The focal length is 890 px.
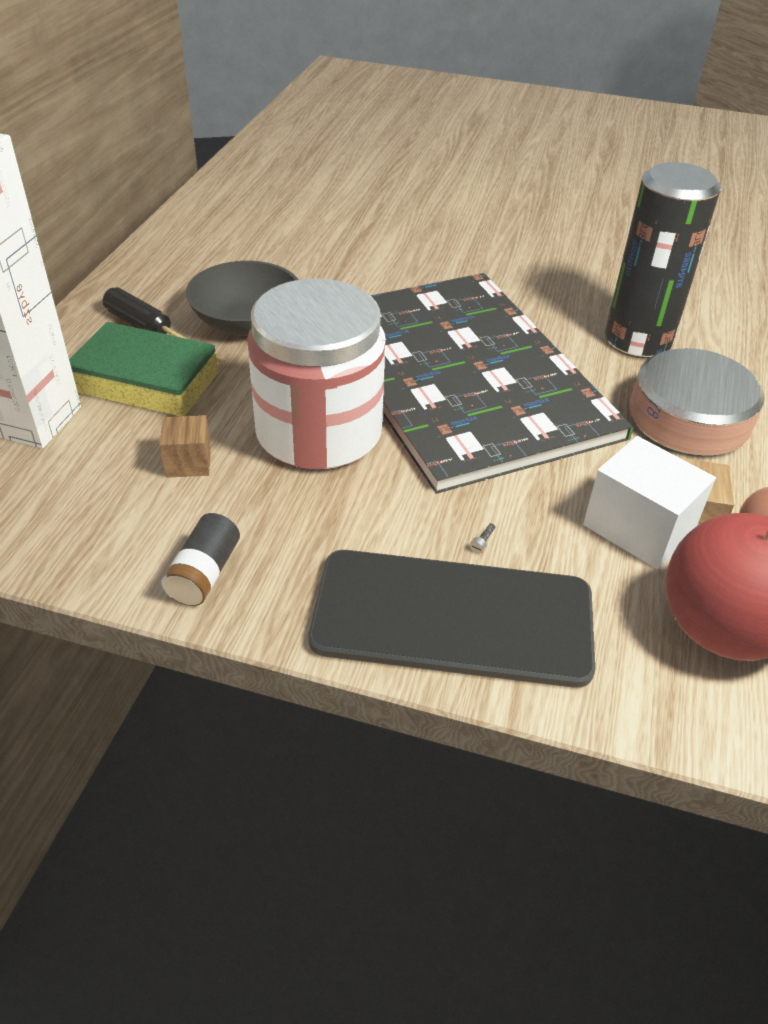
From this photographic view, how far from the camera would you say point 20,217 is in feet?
1.684

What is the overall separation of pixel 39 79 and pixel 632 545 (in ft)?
2.652

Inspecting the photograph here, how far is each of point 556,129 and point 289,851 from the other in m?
1.068

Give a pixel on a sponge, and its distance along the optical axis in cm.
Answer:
(144, 368), 61.4 cm

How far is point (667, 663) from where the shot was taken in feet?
1.579

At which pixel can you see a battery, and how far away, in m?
(201,559), 0.491 m

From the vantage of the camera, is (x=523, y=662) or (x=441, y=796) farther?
(x=441, y=796)

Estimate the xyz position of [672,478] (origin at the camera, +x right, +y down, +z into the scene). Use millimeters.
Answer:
(168, -20, 518)

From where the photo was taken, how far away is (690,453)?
600 millimetres

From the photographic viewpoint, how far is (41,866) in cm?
132.8

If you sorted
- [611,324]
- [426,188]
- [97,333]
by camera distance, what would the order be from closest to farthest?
[97,333] → [611,324] → [426,188]

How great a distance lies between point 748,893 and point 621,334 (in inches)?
40.60

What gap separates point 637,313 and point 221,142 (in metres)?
2.913

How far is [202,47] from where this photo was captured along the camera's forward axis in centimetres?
302.1

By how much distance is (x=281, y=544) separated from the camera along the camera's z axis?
535 mm

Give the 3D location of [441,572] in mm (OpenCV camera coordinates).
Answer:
(33, 35, 512)

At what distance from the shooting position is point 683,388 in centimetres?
60.0

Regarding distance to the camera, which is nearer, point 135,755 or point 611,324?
point 611,324

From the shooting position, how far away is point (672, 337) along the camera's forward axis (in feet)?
2.222
